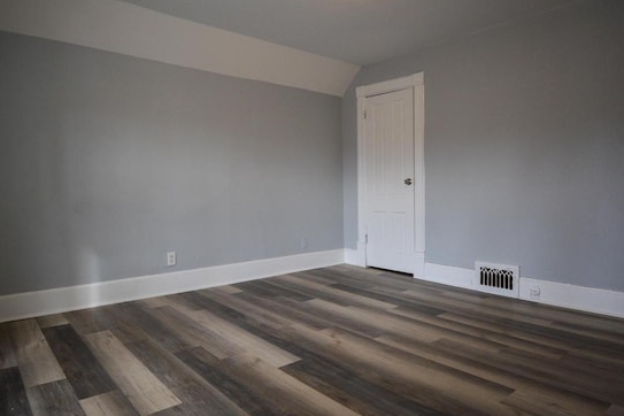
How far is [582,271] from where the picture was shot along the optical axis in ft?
10.7

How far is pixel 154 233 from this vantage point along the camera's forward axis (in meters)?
3.63

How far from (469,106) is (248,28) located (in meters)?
2.23

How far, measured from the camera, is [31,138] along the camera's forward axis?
2.99m

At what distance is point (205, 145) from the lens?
12.9ft

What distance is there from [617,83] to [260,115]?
3159mm

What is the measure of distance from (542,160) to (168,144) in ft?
10.9

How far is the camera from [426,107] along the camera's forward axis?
4214 millimetres

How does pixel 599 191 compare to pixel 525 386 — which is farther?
pixel 599 191

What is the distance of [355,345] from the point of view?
2535mm

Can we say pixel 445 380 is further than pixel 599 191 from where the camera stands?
No

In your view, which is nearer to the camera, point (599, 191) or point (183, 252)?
point (599, 191)

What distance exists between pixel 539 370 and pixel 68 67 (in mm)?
3905

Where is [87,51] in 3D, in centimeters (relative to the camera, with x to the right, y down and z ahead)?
(-188, -131, 321)

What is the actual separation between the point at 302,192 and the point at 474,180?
74.9 inches

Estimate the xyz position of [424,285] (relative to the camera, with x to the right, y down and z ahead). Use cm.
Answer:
(113, 78, 407)

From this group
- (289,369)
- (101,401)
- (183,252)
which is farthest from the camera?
(183,252)

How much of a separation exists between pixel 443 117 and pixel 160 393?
352 centimetres

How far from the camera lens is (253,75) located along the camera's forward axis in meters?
4.23

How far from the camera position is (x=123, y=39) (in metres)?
3.28

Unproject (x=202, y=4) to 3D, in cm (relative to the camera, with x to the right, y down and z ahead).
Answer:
(-86, -161, 305)

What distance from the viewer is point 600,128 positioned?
3.12 metres

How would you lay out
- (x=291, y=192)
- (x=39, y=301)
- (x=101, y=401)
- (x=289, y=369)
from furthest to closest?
(x=291, y=192) → (x=39, y=301) → (x=289, y=369) → (x=101, y=401)
